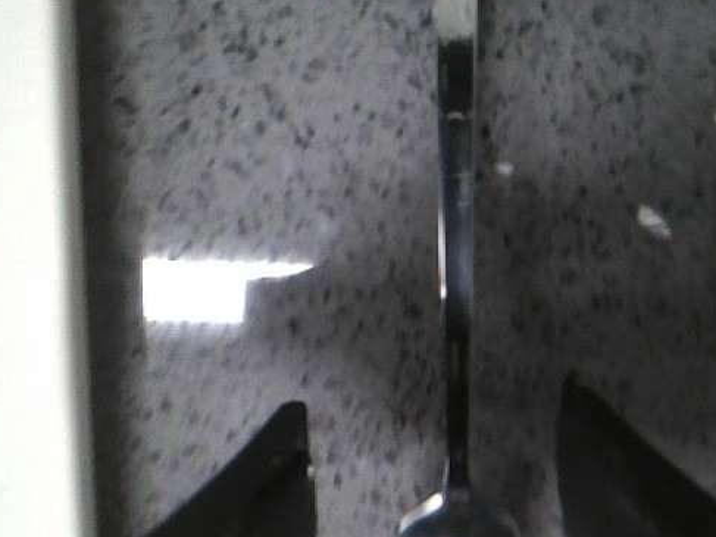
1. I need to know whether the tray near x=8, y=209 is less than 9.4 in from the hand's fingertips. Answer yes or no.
yes
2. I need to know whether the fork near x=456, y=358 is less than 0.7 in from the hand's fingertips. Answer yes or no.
no
